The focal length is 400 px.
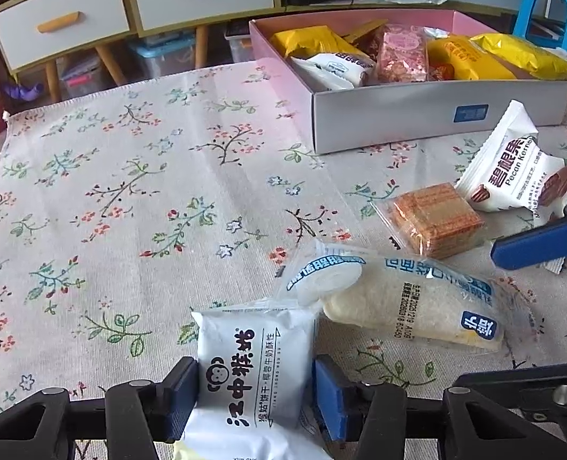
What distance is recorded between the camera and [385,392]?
9.7cm

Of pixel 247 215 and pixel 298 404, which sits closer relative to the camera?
pixel 298 404

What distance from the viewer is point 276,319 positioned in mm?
157

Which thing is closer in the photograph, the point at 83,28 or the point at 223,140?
the point at 223,140

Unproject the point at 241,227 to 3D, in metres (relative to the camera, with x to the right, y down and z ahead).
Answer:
(-0.024, -0.002, 0.225)

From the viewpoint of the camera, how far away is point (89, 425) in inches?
3.15

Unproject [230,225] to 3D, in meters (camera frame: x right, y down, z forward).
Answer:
(-0.030, -0.003, 0.226)

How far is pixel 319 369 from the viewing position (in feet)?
0.447

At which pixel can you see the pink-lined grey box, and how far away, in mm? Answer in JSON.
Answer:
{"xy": [433, 120], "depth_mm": 268}

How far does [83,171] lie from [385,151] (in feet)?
0.738

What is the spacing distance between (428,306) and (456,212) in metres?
0.065

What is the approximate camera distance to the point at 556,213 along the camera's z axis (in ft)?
0.610

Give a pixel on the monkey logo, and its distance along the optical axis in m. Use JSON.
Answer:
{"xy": [218, 375], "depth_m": 0.144}

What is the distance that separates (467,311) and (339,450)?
79mm

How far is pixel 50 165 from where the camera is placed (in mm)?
291

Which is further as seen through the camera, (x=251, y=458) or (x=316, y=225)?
(x=316, y=225)

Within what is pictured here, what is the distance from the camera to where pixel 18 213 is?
0.252m

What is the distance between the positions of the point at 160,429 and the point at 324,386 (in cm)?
5.7

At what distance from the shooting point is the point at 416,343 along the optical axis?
6.67 inches
